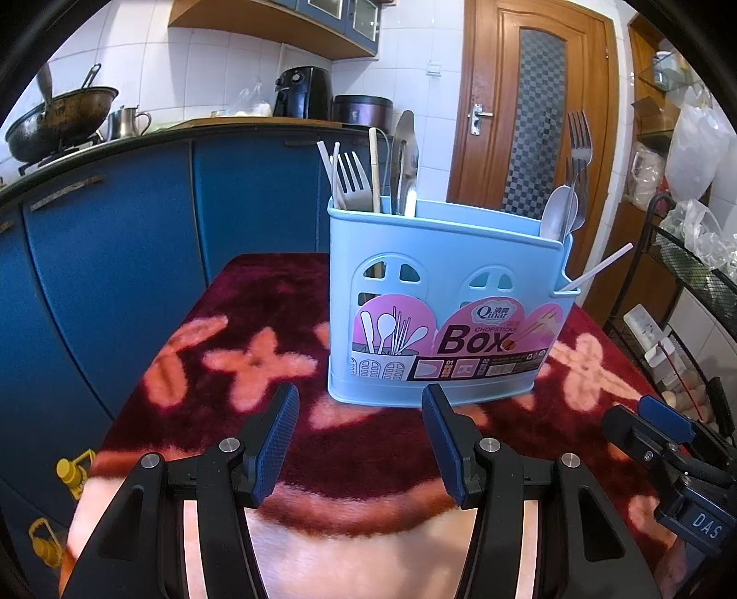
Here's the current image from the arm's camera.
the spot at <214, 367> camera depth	224 millimeters
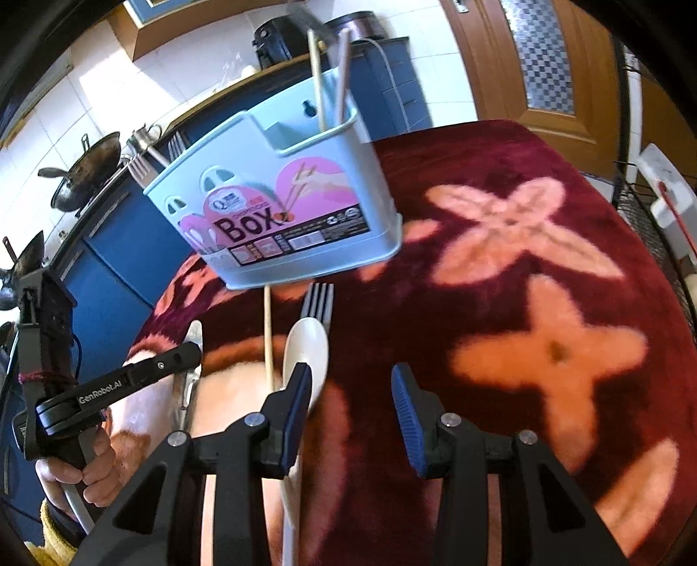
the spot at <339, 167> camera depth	148 millimeters
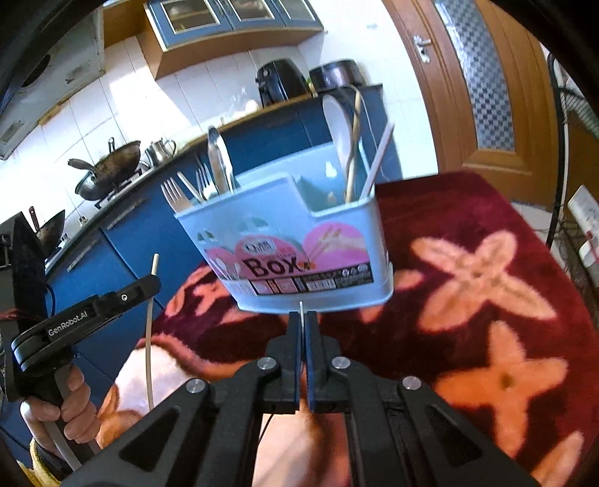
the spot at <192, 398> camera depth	58 millimeters
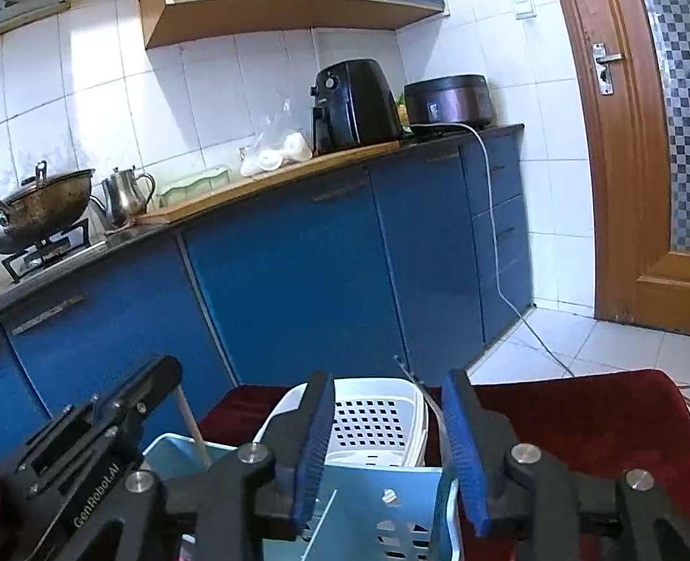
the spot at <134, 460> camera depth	132 millimeters
